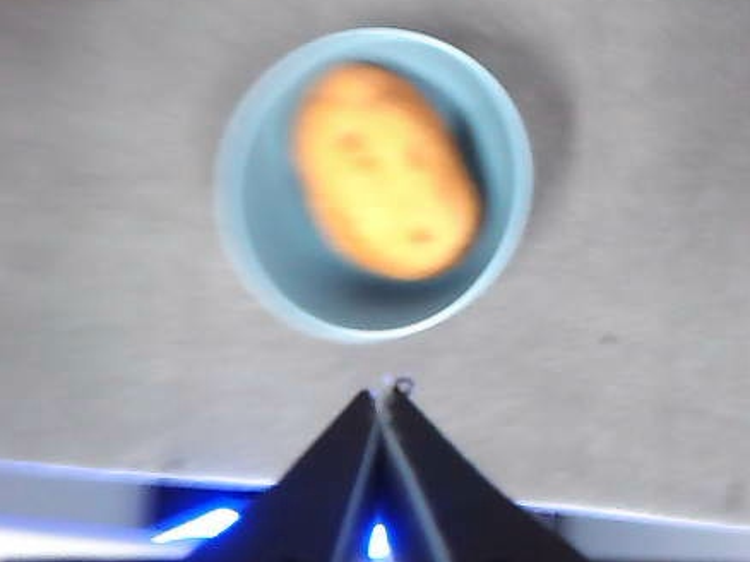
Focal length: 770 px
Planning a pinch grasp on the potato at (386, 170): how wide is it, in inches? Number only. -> 2.5
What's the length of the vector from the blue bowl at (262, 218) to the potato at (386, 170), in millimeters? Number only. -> 61
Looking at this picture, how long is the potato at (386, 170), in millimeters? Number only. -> 93
